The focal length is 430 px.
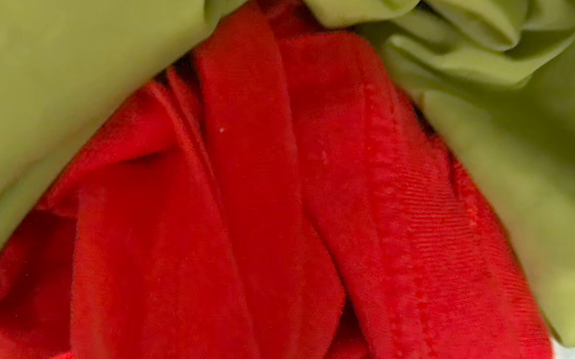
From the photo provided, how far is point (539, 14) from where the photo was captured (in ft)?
0.410

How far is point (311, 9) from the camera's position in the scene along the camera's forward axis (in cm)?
12.1

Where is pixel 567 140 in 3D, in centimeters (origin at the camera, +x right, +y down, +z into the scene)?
(7.0, -1.0, 12.5)

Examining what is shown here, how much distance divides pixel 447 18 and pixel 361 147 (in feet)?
0.160

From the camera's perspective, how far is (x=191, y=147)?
3.67 inches

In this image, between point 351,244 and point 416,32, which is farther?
point 416,32

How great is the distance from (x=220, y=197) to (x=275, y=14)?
0.181 feet

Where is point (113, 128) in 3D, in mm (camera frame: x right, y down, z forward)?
(-43, -12, 99)

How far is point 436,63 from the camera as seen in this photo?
0.425 feet

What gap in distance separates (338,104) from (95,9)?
60 millimetres

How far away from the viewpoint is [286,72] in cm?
11.0

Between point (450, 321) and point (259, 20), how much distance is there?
8.0 cm

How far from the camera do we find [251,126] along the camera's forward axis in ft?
0.318

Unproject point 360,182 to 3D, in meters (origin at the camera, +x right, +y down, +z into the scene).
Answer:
(0.016, 0.000, 0.105)

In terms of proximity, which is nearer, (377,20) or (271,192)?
(271,192)

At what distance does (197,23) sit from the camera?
0.316ft

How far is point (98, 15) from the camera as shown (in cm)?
9.0

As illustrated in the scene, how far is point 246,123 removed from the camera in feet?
0.318

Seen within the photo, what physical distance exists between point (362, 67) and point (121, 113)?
0.062 meters
